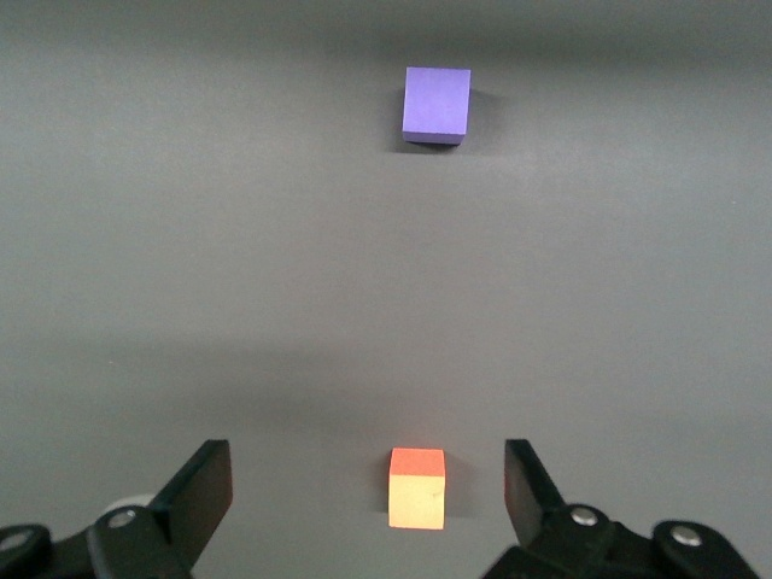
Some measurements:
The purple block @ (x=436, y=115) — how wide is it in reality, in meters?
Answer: ~0.062 meters
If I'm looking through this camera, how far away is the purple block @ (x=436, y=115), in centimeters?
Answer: ~45.1 centimeters
